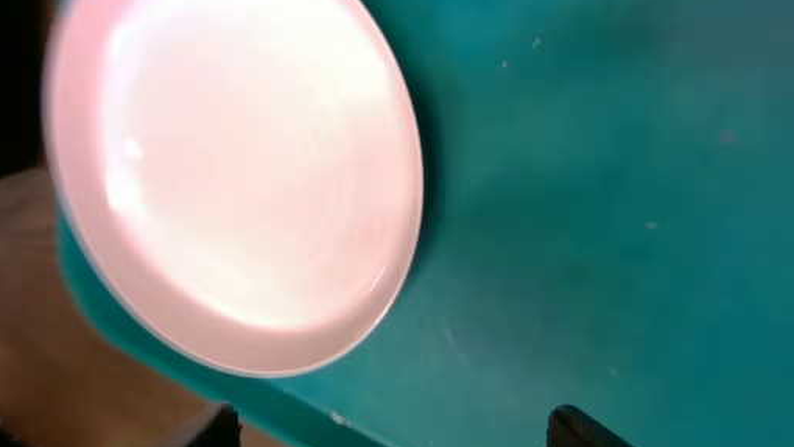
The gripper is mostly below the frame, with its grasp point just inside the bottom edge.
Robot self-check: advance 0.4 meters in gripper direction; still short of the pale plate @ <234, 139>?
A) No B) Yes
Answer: A
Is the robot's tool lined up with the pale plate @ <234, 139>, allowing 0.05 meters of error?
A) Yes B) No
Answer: B
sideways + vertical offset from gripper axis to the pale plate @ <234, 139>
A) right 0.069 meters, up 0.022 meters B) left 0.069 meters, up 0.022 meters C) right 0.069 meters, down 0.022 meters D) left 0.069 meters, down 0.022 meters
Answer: B
